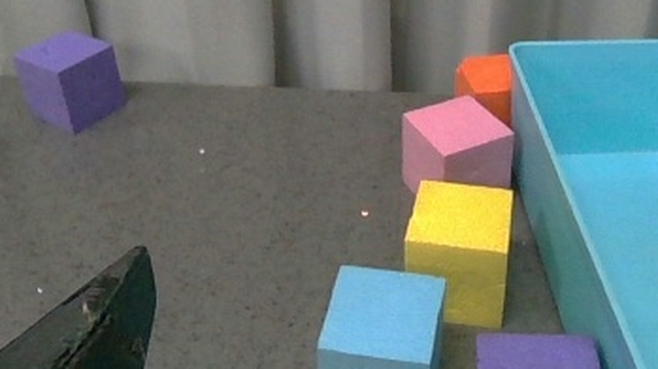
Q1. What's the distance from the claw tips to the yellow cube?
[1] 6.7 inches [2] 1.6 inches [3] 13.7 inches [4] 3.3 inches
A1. 3

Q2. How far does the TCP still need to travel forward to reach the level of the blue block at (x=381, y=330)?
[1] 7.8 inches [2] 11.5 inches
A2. 1

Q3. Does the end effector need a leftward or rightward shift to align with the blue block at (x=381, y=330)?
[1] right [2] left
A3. 2

